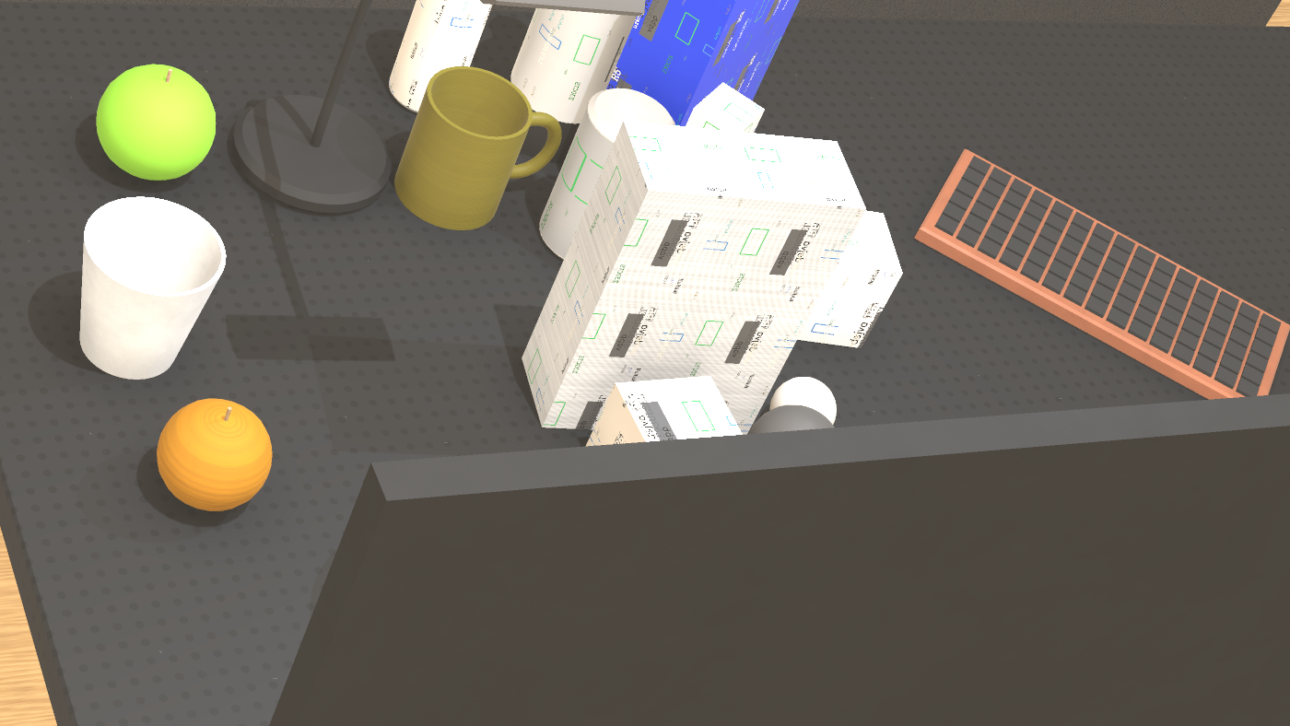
Prompt: Give me the range from the camera to the box at pixel (691, 267). Report lengths in cm.
Response: approximately 162 centimeters

Prompt: What's the camera depth reading for the cup at pixel (146, 261) (cm)?
Response: approximately 163 centimeters

Prompt: Guess how far the mug at pixel (461, 160) is from the lens. Report lengths in cm.
Response: approximately 177 centimeters

Prompt: Work out how far the spot at (132, 259) is from the camera's viewpoint. Report lengths in cm.
Response: approximately 162 centimeters

Prompt: What's the distance to the keyboard at pixel (1103, 282) from the camera position (cm)?
Response: approximately 201 centimeters

